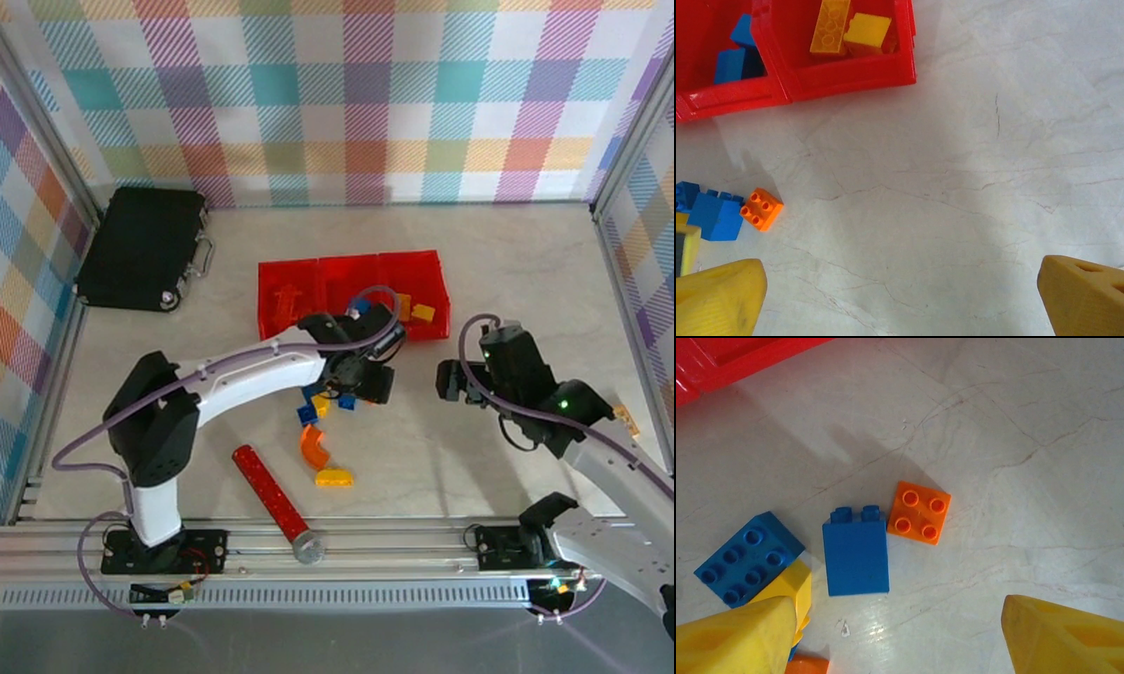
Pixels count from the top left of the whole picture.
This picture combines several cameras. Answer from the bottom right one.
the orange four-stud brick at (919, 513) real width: 0.032 metres
